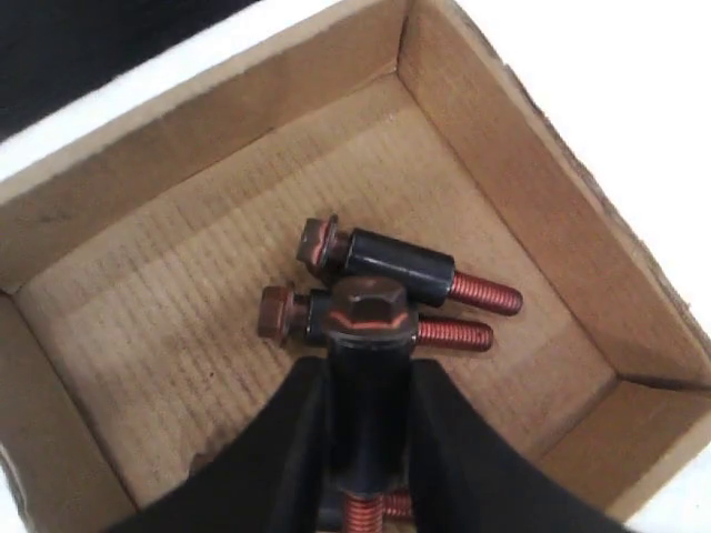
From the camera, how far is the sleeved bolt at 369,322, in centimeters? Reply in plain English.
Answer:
The sleeved bolt at 369,322 appears at a camera distance of 10.9 cm.
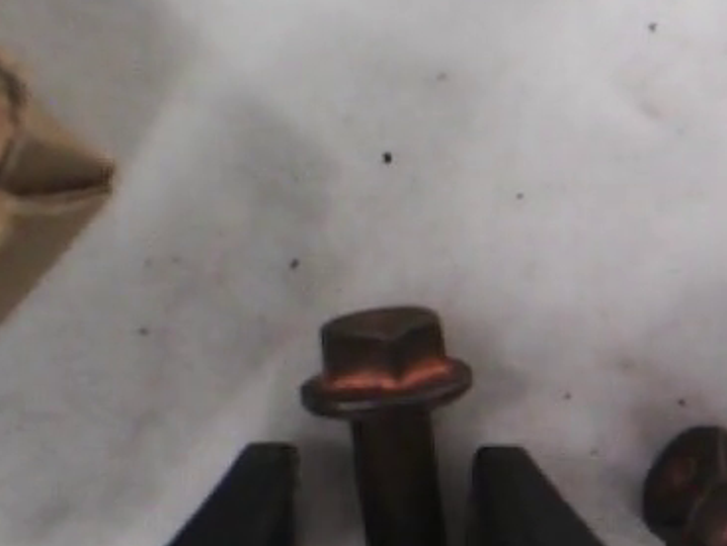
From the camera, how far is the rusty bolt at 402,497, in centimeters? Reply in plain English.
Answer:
The rusty bolt at 402,497 appears at a camera distance of 11.8 cm.
